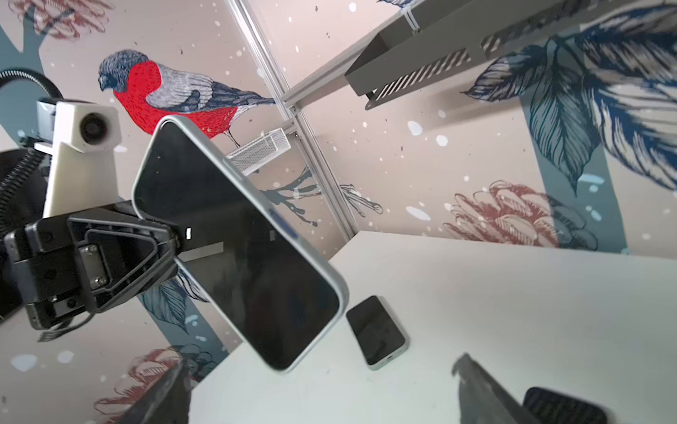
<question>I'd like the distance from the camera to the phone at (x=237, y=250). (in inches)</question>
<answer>7</answer>
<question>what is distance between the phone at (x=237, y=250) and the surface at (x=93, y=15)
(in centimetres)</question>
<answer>75</answer>
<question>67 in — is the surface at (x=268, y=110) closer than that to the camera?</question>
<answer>Yes.</answer>
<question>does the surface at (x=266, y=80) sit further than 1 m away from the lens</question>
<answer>No.</answer>
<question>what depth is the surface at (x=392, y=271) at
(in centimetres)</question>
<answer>71</answer>
